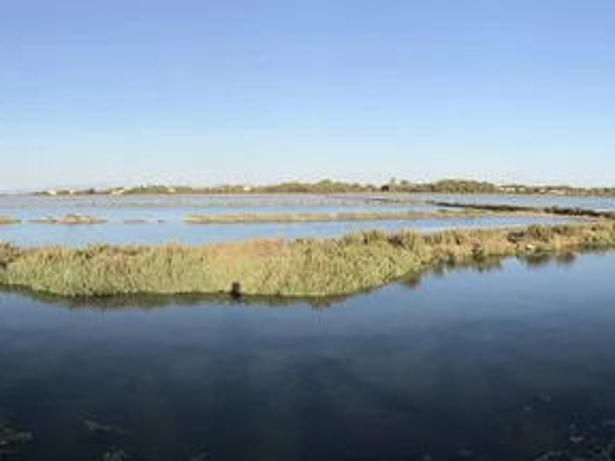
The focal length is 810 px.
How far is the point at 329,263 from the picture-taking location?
28767 mm

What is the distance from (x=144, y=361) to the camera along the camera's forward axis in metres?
17.5

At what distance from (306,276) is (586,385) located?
13.2m

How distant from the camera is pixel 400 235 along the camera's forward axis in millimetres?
39147

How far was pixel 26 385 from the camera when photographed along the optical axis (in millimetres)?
15663

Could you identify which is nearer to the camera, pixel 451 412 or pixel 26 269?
pixel 451 412

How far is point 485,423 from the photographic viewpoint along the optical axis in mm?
12762

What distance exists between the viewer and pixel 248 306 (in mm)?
24188

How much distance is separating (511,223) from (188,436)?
52868 millimetres

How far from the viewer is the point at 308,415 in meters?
13.5

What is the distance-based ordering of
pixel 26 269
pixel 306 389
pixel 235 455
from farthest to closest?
1. pixel 26 269
2. pixel 306 389
3. pixel 235 455

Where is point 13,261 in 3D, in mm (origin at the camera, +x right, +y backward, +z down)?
(-10827, -30794, 1147)

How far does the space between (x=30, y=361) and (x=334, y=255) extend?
587 inches

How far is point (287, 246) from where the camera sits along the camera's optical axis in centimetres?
3244

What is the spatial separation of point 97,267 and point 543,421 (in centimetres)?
1865

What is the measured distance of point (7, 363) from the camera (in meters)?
17.5

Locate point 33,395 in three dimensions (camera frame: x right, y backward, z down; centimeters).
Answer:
(-491, -1491, 297)

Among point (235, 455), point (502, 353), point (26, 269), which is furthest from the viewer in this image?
point (26, 269)

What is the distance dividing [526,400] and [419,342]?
17.3 ft

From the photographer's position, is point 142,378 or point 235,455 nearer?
point 235,455

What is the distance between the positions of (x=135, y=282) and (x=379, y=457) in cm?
1690

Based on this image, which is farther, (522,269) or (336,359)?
(522,269)

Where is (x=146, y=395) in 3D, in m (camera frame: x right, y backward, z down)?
(-2.89, -14.83, 2.98)
